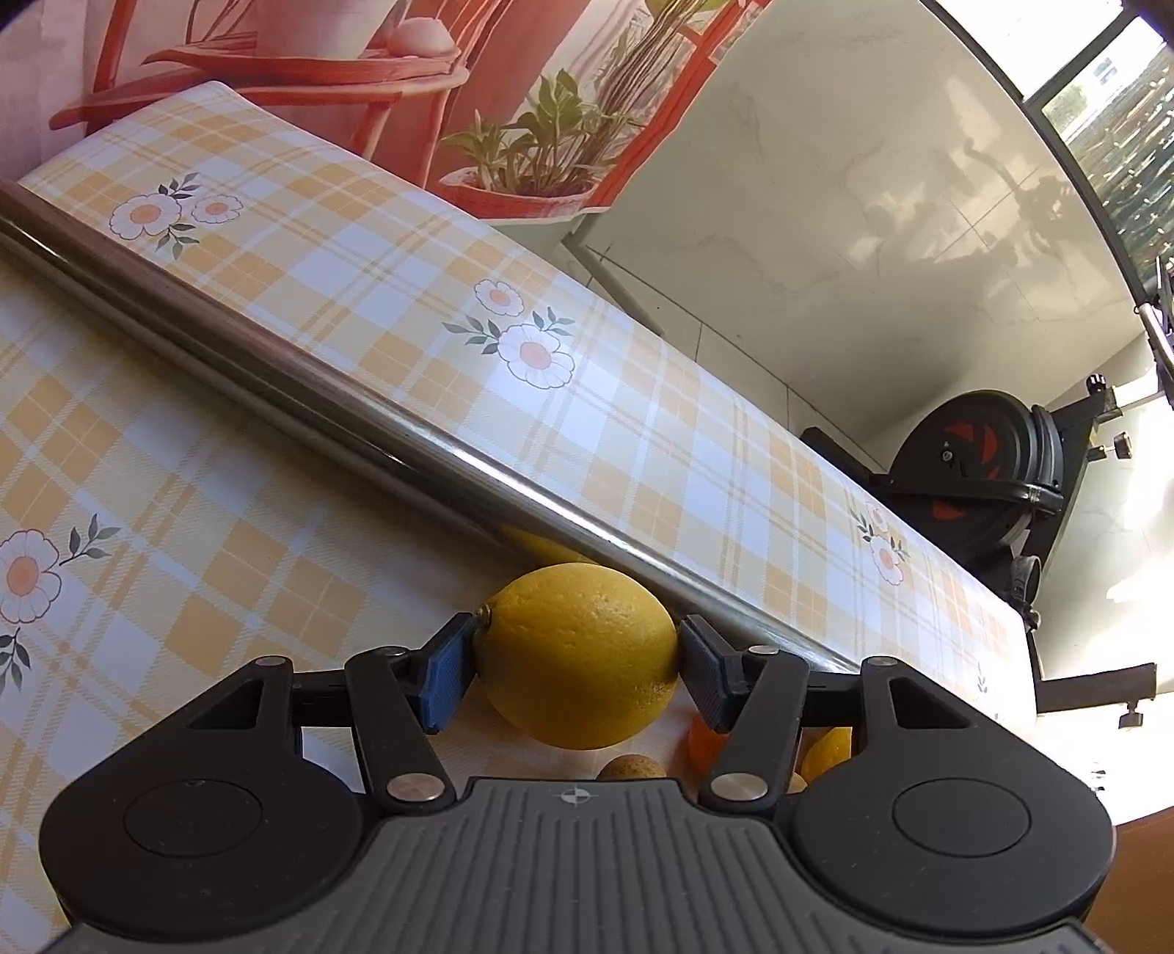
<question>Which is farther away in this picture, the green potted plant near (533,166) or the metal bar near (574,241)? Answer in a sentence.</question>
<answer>Between the green potted plant near (533,166) and the metal bar near (574,241), the more distant from the lens is the metal bar.</answer>
